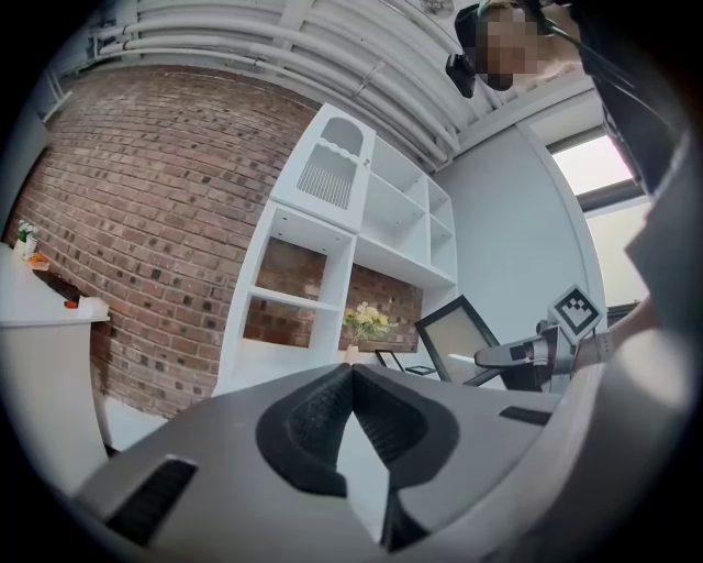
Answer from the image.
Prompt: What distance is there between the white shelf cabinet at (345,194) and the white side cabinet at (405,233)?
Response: Around 48.8 cm.

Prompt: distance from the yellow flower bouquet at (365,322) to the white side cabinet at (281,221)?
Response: Around 48.1 cm.

